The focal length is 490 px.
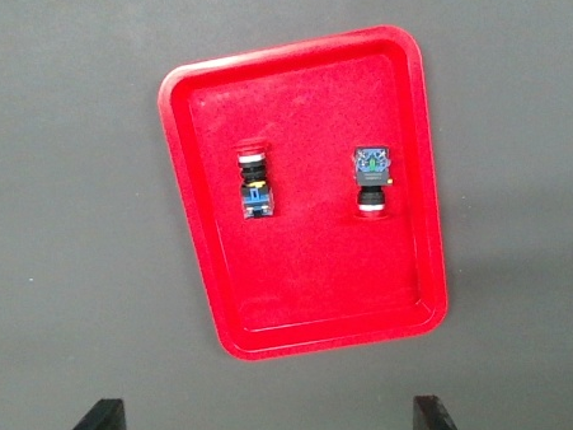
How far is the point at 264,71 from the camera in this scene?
0.515 m

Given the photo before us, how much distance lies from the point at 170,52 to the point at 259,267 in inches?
9.85

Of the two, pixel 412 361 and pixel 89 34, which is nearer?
pixel 89 34

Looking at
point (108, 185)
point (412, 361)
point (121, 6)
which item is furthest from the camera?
point (412, 361)

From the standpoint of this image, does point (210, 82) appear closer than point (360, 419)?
Yes

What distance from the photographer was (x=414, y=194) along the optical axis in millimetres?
532

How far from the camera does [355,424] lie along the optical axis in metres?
0.618

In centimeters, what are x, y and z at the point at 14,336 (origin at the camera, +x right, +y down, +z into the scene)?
(-33.5, 15.0, 60.7)

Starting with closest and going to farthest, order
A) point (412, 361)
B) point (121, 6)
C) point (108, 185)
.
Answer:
1. point (121, 6)
2. point (108, 185)
3. point (412, 361)

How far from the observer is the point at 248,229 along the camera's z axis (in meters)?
0.563

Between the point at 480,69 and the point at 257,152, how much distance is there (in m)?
0.246

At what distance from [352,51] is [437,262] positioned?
0.242 m

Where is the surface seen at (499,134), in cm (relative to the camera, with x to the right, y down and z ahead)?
(22.8, -8.6, 52.4)

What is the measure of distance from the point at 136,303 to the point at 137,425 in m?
0.175

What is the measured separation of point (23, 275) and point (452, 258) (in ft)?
1.654

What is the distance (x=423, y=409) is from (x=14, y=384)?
64.3 centimetres

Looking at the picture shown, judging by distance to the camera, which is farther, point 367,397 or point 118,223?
point 367,397

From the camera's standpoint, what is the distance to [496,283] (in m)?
0.564

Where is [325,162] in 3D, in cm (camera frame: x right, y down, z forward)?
(4.3, -5.7, 54.1)

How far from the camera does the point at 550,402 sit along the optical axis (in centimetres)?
59.9

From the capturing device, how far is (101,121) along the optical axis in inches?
21.23

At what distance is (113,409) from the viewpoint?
0.142 metres

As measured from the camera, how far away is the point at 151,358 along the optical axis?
60.7 cm
